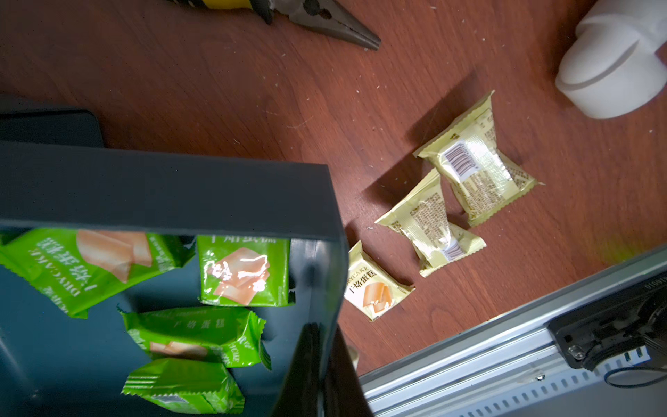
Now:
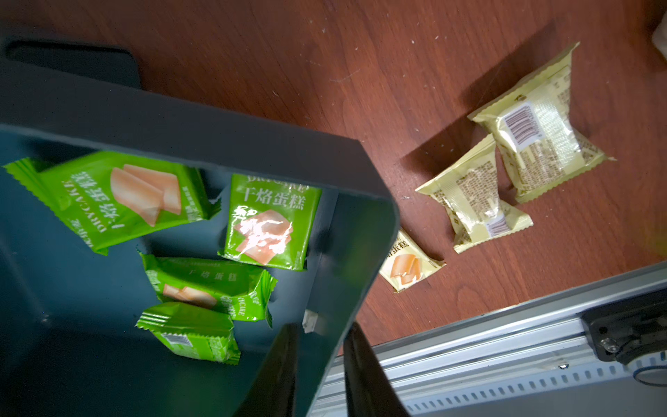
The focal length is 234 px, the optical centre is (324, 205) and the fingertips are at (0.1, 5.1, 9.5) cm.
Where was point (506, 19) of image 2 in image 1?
[434, 70]
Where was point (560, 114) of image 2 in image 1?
[489, 149]
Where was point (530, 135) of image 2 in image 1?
[469, 168]
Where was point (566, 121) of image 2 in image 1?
[496, 155]
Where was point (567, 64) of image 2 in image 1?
[488, 107]
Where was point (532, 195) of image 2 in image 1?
[481, 218]
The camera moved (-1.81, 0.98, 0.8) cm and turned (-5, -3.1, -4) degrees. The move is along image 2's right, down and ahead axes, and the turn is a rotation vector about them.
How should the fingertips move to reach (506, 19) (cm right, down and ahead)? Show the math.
In image 1: (434, 70)
Lens distortion: small
Corrected for the turn = (434, 70) rotated by (5, 3.1, 4) degrees = (468, 46)
Parallax in x = 468 - 506 = -38 px
Pixels from centre = 468 - 324 = 144 px
Depth = (focal length * move right - pixels from centre * move ahead) / parallax = (234 * (-1.81) - 144 * 0.8) / (-38) = (-423.54 - 115.2) / (-38) = -538.74 / (-38) = 14.2 cm
Right of the camera: about 11.1 cm
Down from the camera: about -10.6 cm
From the fingertips = (right, down, depth) - fingertips = (11.1, -10.6, 14.2) - (0.1, 5.1, 9.5) = (11.0, -15.7, 4.7) cm
If I closed now, would that point be between the fingertips? no
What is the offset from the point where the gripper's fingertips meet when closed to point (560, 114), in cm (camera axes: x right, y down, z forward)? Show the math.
In image 1: (489, 149)
Lens distortion: small
Corrected for the turn = (489, 149) rotated by (5, 3.1, 4) degrees = (518, 137)
Parallax in x = 518 - 560 = -42 px
Pixels from centre = 518 - 324 = 194 px
Depth = (focal length * move right - pixels from centre * move ahead) / parallax = (234 * (-1.81) - 194 * 0.8) / (-42) = (-423.54 - 155.2) / (-42) = -578.74 / (-42) = 13.8 cm
Right of the camera: about 14.0 cm
Down from the camera: about -5.1 cm
From the fingertips = (right, down, depth) - fingertips = (14.0, -5.1, 13.8) - (0.1, 5.1, 9.5) = (13.9, -10.2, 4.3) cm
If I closed now, would that point be between the fingertips? no
